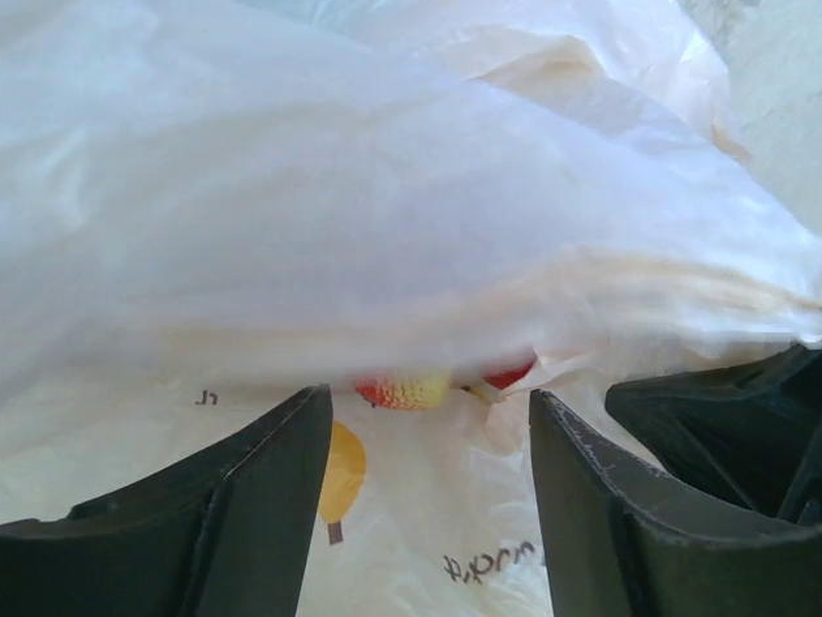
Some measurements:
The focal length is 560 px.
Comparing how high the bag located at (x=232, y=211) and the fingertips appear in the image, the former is higher.
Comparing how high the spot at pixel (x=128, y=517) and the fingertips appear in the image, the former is lower.
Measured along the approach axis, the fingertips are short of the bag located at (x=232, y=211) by 8.5 cm.
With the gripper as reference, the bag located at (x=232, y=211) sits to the left.
